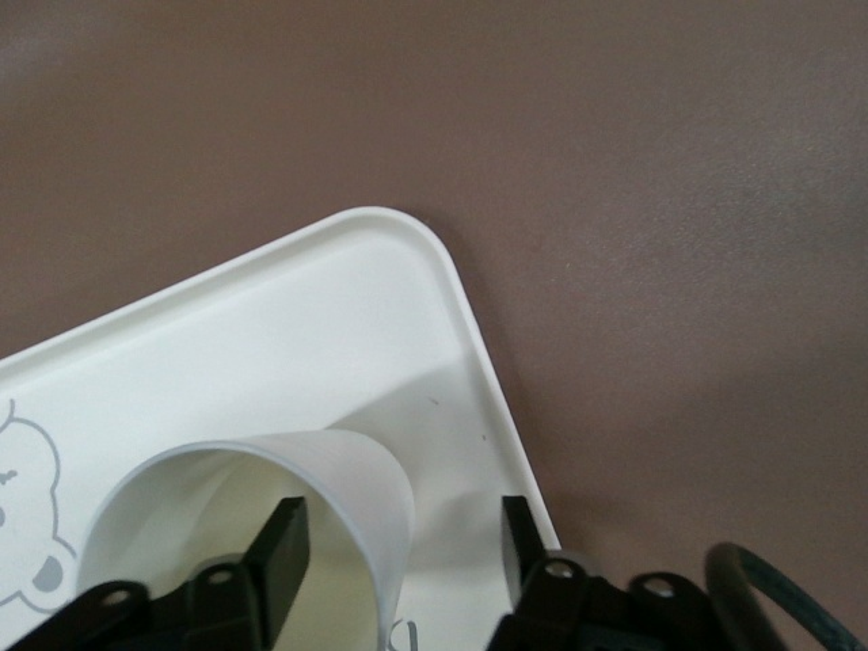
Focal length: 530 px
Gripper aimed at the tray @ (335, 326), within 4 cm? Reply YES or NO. NO
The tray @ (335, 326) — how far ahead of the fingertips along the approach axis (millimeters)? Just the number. 44
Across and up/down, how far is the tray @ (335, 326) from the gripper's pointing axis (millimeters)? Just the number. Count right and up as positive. -28, 56
